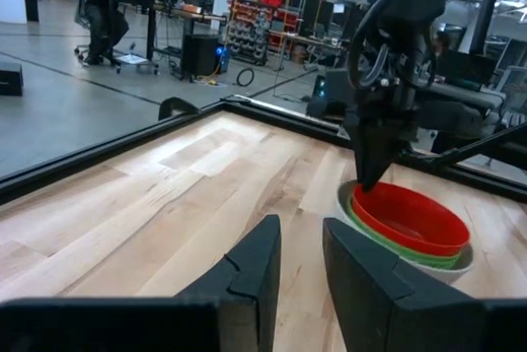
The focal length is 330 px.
**Question:** Is the gripper more to the left than the green bowl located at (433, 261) is? True or false?
**Answer:** True

**Question:** How far is the green bowl in front of your fingers, counting only the gripper's forward direction?
**Answer:** Approximately 13.7 cm

**Question:** on the wrist cam picture how far up or down is the green bowl from where the fingers aim
**Answer:** Down: 10.7 cm

